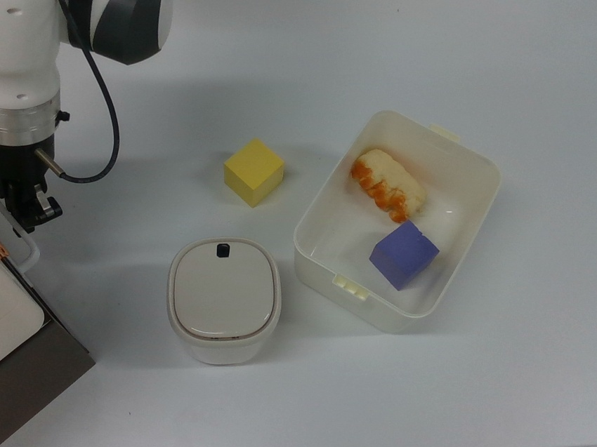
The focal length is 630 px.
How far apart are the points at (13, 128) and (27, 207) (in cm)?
15.1
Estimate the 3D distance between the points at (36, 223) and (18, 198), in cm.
3.5
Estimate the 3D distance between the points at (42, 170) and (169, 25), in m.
0.202
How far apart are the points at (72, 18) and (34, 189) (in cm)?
18.9
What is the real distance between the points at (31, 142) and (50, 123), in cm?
2.6
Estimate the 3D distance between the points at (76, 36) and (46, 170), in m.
0.148
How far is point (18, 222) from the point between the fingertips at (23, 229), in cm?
3.2
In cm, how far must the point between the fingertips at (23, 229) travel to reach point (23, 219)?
5.9
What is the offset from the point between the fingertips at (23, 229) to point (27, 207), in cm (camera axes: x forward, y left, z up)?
-5.2, -2.3, 2.7
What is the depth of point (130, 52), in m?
0.606
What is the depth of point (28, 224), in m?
0.704
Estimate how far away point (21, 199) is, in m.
0.688
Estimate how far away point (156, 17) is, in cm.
59.2
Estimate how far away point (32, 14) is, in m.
0.508
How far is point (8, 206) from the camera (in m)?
0.727
